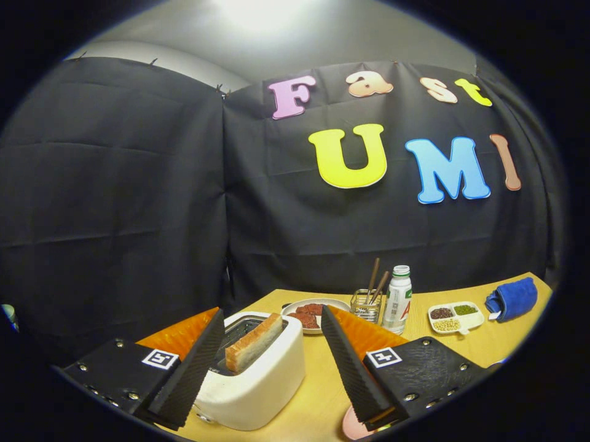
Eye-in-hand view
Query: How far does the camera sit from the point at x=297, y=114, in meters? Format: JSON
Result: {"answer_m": 0.827}
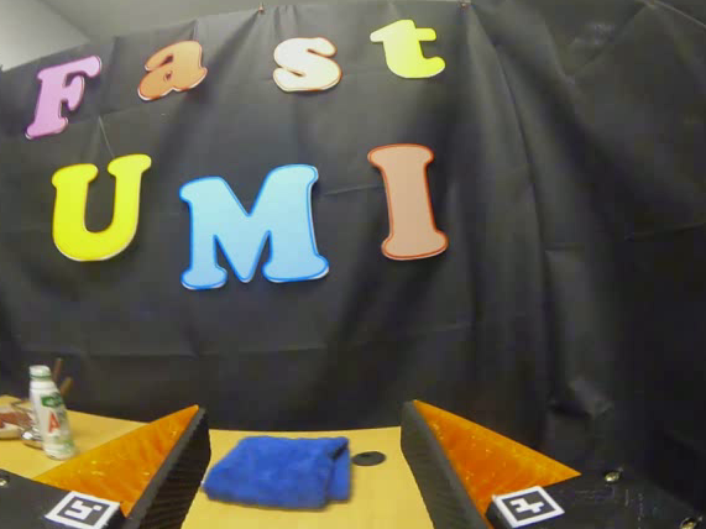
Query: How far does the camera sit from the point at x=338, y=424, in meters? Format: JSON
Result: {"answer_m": 0.652}
